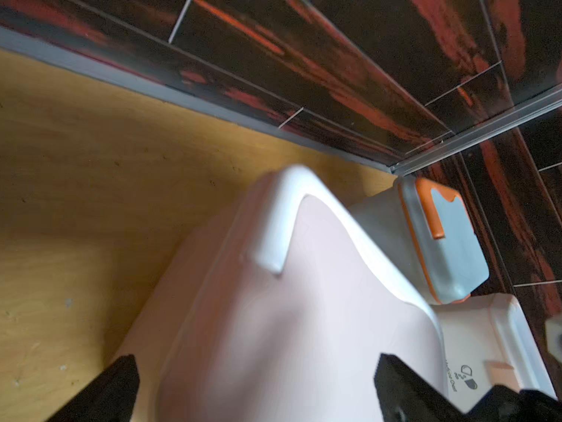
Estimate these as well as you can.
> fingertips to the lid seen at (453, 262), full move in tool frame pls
0.250 m to the right, 0.090 m down, 0.198 m forward
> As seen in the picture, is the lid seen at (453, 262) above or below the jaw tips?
above
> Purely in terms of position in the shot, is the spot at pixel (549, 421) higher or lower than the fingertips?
lower
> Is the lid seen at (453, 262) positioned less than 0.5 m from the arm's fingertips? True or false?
true
